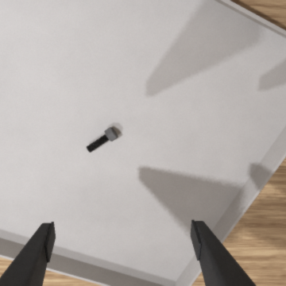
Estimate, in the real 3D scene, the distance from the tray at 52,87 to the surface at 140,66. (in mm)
My estimate is 65 millimetres.
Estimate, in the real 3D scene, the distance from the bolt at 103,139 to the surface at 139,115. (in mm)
My estimate is 33 millimetres.
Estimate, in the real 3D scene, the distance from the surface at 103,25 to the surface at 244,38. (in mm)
My estimate is 100 millimetres.
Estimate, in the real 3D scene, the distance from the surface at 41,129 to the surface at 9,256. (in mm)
My estimate is 116 millimetres.
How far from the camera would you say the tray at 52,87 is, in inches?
Looks like 9 inches.
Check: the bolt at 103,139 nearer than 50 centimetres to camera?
yep
